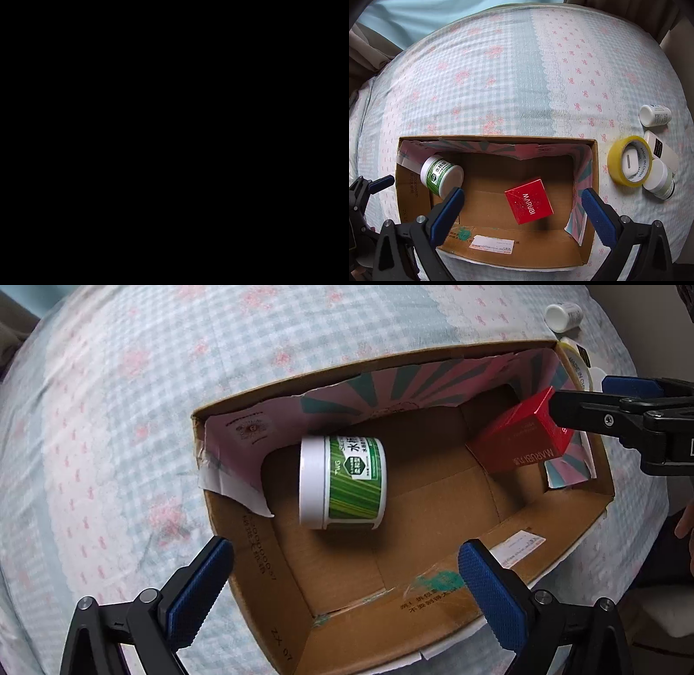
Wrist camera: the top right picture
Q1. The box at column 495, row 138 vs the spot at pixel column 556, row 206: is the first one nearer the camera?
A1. Yep

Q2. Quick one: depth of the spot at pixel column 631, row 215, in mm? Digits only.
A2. 194

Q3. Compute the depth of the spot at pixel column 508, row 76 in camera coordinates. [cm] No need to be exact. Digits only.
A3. 28

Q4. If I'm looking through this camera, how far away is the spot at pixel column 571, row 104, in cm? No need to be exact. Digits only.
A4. 26

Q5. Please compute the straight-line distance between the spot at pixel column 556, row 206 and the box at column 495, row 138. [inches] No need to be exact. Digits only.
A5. 6

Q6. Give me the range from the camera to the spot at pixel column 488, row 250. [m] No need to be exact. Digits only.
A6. 0.15

